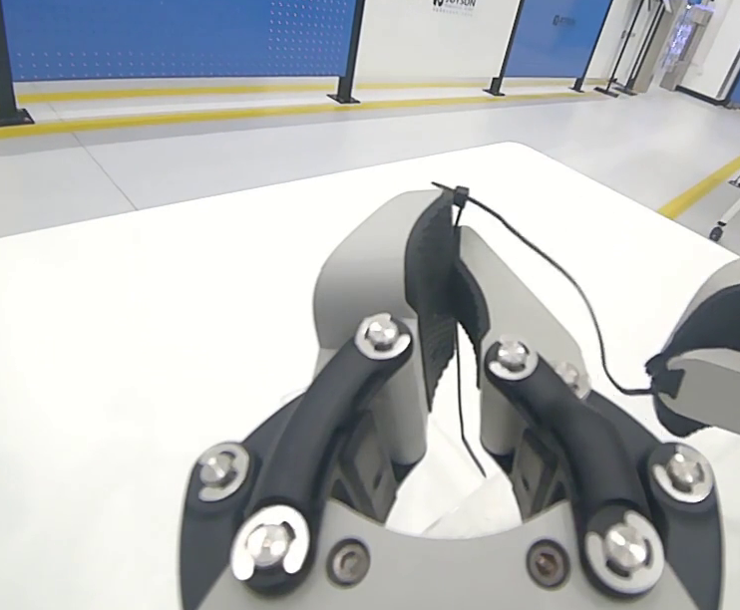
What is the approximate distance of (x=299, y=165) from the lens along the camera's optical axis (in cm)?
190.8

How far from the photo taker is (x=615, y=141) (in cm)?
286.3

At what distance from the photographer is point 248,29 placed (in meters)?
2.035

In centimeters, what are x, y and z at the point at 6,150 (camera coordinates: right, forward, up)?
(-121.8, 167.2, 51.7)

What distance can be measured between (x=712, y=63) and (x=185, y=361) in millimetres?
4496

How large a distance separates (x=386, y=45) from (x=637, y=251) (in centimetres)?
247.1

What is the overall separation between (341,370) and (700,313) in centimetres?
10.0

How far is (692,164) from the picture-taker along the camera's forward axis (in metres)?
2.677

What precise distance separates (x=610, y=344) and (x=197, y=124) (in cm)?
208.0

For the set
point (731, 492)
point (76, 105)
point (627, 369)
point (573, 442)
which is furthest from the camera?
point (76, 105)

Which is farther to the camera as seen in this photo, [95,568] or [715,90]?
[715,90]

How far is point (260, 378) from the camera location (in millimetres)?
314

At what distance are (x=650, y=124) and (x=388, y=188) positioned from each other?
3691mm

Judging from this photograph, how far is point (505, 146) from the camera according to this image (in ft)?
2.357

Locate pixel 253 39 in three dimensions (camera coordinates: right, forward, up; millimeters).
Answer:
(-537, 2078, 1193)

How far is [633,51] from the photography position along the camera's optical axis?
3810 mm

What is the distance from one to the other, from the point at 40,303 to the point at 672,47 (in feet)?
16.674

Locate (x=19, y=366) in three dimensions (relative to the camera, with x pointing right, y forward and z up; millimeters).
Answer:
(-195, 297, -33)

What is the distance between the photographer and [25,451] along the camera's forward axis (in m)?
0.260

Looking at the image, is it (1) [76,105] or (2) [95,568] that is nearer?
(2) [95,568]

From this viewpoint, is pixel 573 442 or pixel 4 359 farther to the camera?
pixel 4 359

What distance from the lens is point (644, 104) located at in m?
3.741

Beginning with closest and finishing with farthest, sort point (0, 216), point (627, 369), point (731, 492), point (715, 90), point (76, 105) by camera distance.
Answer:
point (731, 492) → point (627, 369) → point (0, 216) → point (76, 105) → point (715, 90)
